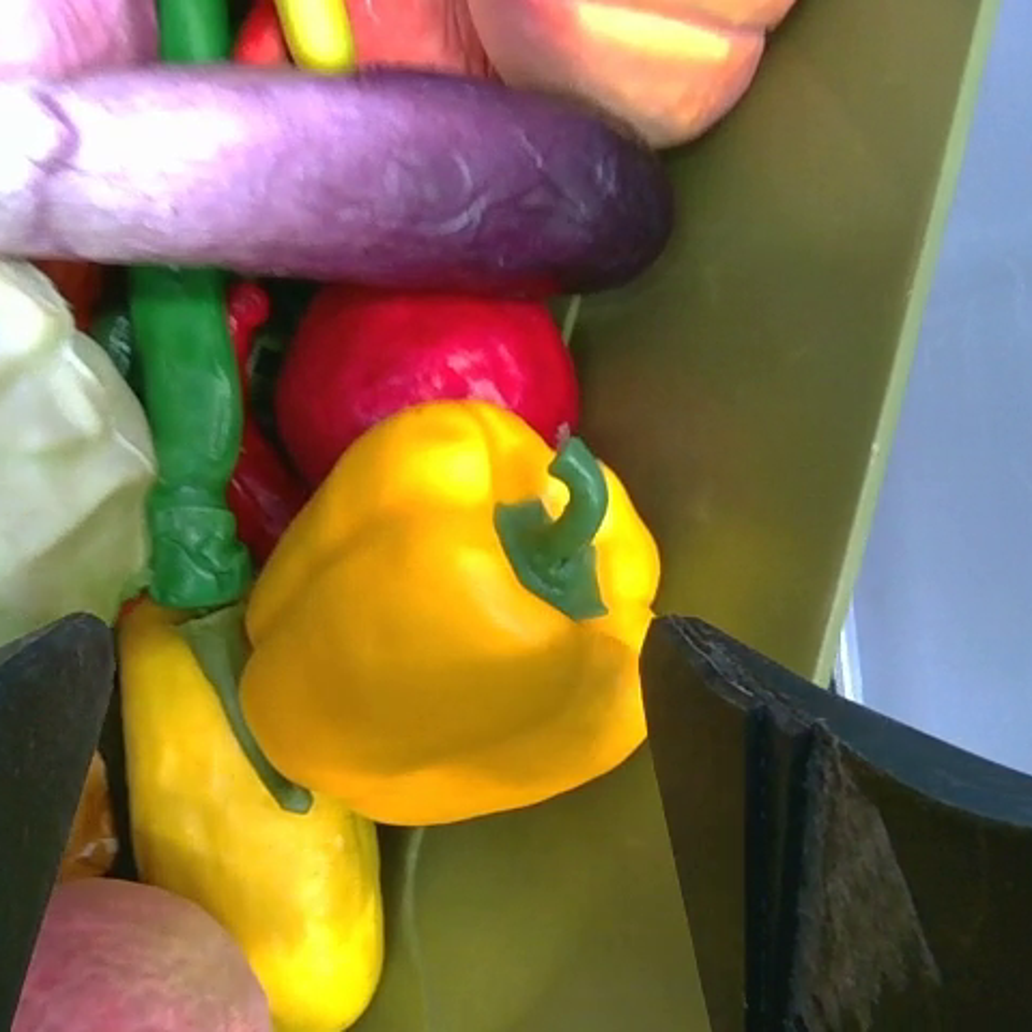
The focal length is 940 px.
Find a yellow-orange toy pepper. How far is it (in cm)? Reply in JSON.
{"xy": [459, 581], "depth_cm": 15.0}
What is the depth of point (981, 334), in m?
0.352
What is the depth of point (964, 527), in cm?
37.4
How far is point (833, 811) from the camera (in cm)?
8.5
